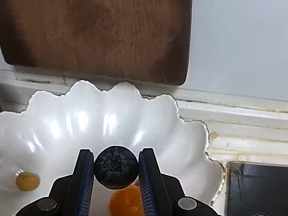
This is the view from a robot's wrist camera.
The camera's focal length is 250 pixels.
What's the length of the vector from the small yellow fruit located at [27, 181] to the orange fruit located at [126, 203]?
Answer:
approximately 12.4 centimeters
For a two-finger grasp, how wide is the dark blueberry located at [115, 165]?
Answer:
approximately 2.1 centimeters
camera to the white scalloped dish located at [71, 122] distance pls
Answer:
approximately 34.1 centimeters
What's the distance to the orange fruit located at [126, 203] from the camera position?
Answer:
approximately 22.8 centimeters
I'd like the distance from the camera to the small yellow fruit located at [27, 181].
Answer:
approximately 27.3 centimeters
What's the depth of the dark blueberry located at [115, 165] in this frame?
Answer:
approximately 11.4 centimeters
